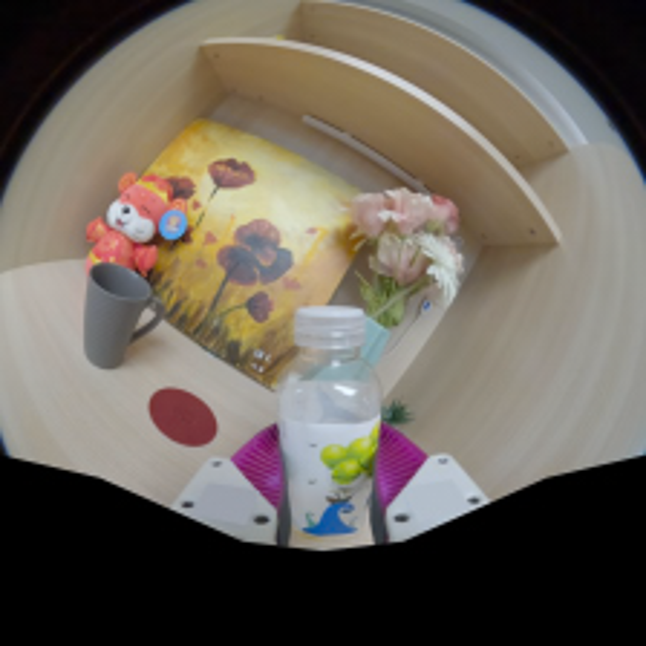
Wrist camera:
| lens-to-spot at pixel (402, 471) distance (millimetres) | 92 |
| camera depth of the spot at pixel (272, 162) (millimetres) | 412 |
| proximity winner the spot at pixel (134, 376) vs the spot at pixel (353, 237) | spot at pixel (134, 376) |
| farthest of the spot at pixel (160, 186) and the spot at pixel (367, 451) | spot at pixel (160, 186) |
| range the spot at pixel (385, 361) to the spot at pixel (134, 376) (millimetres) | 484 |
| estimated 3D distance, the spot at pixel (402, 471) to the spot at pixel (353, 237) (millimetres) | 403 |
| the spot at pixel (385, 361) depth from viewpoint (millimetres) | 550 |
